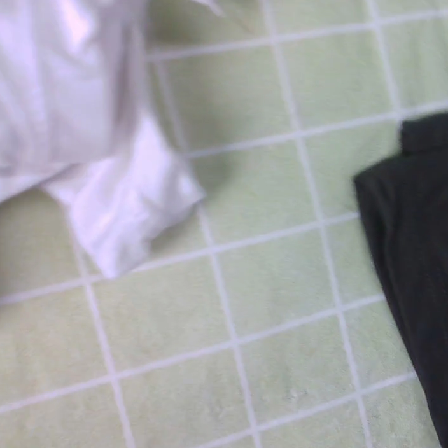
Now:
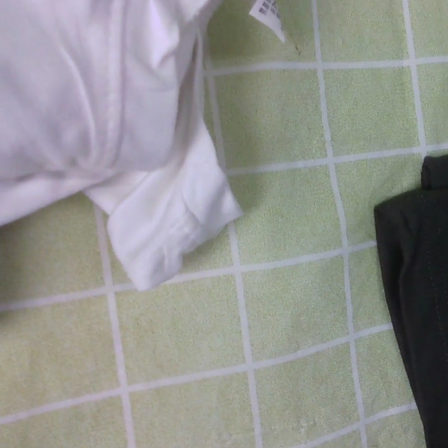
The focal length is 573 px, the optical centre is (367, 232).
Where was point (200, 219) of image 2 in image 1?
[158, 204]
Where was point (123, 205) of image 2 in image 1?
[80, 197]
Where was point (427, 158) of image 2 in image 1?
[403, 123]
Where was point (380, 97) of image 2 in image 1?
[343, 63]
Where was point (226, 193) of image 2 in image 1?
[180, 176]
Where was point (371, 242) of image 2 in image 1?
[351, 214]
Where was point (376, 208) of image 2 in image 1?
[354, 178]
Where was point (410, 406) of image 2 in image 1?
[409, 376]
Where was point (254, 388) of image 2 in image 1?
[241, 366]
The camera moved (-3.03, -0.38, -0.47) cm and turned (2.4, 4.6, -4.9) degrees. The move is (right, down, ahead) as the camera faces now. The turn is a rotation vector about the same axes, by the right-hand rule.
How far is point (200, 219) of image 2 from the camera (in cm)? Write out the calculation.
Same point in image 1: (158, 204)
Lens distortion: small
Corrected for the turn = (158, 204) rotated by (-2.4, -4.6, 4.9) degrees = (107, 207)
Shift in x = 107 - 200 = -93 px
Pixels from centre = 107 - 367 = -260 px
Depth = (focal length · move right - pixels from centre · move ahead) / shift = (573 · (-3.03) - (-260) · (-0.47)) / (-93) = (-1736.19 - 122.2) / (-93) = -1858.39 / (-93) = 20.0 cm
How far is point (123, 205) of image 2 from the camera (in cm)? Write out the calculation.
Same point in image 1: (80, 197)
Lens distortion: small
Corrected for the turn = (80, 197) rotated by (-2.4, -4.6, 4.9) degrees = (24, 193)
Shift in x = 24 - 123 = -99 px
Pixels from centre = 24 - 367 = -343 px
Depth = (focal length · move right - pixels from centre · move ahead) / shift = (573 · (-3.03) - (-343) · (-0.47)) / (-99) = (-1736.19 - 161.21) / (-99) = -1897.4 / (-99) = 19.2 cm
